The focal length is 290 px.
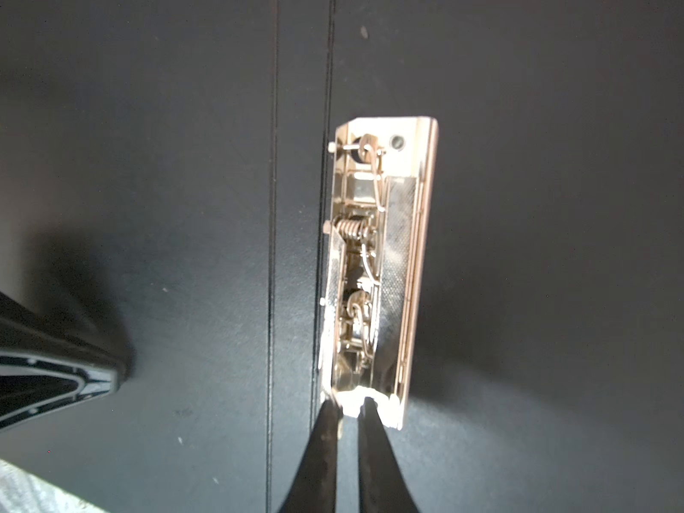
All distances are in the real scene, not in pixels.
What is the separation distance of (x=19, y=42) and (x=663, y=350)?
0.962 feet

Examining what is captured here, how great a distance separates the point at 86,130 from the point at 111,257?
57mm

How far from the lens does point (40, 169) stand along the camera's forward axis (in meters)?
0.15

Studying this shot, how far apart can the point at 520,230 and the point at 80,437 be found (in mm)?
266

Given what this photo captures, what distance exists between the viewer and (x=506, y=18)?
0.281ft

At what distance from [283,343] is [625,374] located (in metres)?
0.13

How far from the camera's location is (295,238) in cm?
11.9

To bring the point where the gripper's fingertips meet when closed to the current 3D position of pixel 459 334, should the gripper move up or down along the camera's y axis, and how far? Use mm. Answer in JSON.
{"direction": "up", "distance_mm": 20}

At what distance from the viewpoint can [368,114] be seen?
10.0 cm

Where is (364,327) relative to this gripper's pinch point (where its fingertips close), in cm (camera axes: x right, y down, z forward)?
(0.9, -2.2, 2.0)

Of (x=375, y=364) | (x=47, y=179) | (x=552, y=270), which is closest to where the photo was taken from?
(x=552, y=270)

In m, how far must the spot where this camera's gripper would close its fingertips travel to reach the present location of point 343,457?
0.06

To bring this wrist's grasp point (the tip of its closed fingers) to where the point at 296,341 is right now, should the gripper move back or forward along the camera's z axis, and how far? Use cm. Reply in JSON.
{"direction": "forward", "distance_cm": 3.6}

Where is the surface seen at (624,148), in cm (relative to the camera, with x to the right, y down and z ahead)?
(8.3, -3.0, 8.3)

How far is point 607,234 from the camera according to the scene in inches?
3.45

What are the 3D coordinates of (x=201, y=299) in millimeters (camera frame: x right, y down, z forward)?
(-66, 19, 136)

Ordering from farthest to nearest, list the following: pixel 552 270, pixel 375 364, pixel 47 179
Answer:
pixel 47 179 → pixel 375 364 → pixel 552 270

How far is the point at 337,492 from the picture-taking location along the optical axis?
0.14 metres

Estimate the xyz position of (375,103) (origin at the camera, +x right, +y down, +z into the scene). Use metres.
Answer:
(0.012, -0.050, 0.099)

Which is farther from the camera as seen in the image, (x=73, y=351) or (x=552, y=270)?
(x=73, y=351)

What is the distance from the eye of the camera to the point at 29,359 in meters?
0.12

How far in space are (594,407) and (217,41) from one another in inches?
7.35

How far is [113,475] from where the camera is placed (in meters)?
0.18

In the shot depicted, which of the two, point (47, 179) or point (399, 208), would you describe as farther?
point (47, 179)

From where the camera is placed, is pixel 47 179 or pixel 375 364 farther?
pixel 47 179

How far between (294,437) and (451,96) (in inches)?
5.98

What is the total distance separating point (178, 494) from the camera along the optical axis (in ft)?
0.55
